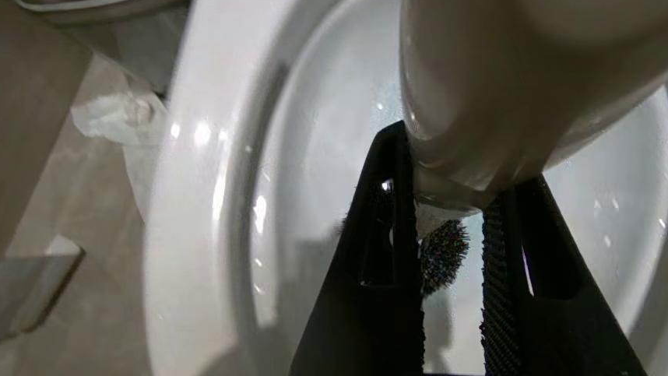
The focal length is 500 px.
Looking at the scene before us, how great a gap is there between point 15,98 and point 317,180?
0.445m

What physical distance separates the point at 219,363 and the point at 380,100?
0.757 feet

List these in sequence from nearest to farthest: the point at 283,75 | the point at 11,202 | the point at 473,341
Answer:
the point at 283,75 < the point at 473,341 < the point at 11,202

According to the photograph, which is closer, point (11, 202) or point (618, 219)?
point (618, 219)

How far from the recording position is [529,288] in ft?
0.267

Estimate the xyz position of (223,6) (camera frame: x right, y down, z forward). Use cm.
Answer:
(-6.0, -10.0, 28.0)

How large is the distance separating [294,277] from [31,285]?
422 millimetres

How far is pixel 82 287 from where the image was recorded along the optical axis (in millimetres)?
710

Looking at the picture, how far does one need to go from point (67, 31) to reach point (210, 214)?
286mm

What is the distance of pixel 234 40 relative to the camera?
279 millimetres

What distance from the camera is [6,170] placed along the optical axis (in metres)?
0.666

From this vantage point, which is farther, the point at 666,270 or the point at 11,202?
the point at 11,202

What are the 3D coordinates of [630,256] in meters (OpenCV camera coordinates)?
(0.209, 0.049, 0.333)

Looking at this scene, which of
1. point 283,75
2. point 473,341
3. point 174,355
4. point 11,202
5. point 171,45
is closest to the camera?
point 174,355

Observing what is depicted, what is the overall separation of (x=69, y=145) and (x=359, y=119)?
0.498 metres

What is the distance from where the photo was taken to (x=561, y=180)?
0.392 metres

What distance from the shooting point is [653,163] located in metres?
0.333

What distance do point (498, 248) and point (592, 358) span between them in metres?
0.027

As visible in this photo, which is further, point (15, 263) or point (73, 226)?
point (73, 226)

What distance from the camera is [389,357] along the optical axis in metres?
0.073

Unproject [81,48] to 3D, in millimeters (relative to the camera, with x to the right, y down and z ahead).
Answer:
(-329, -185, 694)

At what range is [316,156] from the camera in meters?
0.378

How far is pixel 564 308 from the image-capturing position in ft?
0.252
